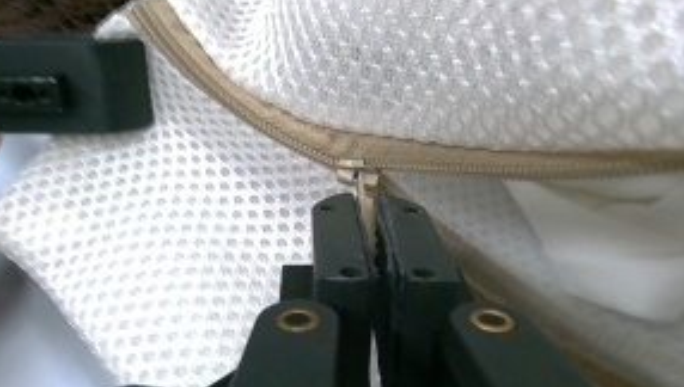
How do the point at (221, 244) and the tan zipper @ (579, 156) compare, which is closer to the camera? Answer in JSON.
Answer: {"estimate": "tan zipper @ (579, 156)"}
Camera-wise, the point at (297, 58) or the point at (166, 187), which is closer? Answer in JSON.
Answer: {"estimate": "point at (297, 58)"}
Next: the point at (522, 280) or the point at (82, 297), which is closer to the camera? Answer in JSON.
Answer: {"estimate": "point at (522, 280)"}
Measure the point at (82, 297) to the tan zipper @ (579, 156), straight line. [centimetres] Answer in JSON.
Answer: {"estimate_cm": 12.4}
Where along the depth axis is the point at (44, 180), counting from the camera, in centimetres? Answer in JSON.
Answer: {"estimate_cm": 15.0}
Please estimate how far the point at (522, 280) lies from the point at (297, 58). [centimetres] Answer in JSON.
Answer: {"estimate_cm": 7.1}
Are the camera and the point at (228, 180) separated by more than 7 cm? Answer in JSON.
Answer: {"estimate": true}
